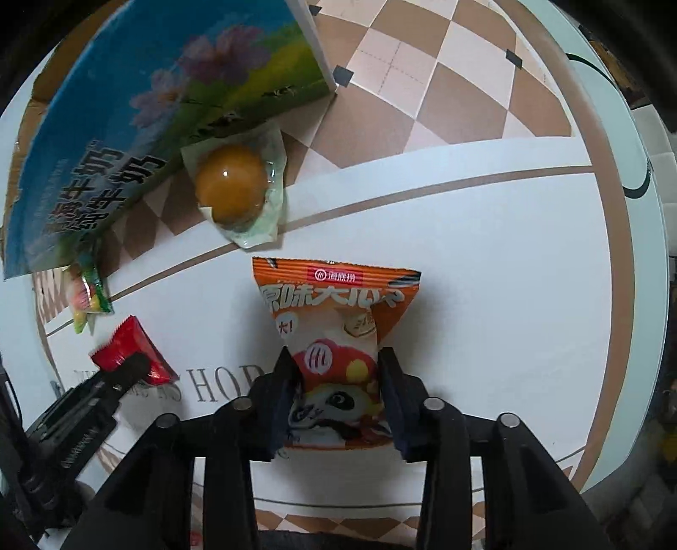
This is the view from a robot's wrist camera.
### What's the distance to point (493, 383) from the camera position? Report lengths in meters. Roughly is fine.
0.12 meters, roughly.

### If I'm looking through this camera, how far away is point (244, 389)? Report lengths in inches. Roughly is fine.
6 inches or so.

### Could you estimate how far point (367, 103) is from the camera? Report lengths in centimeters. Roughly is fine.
Approximately 11 centimeters.

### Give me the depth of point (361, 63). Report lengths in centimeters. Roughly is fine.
Its depth is about 11 centimeters.

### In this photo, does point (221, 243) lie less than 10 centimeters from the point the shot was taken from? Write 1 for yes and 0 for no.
0

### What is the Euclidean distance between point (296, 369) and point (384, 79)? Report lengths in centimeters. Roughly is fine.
That's roughly 15 centimeters.

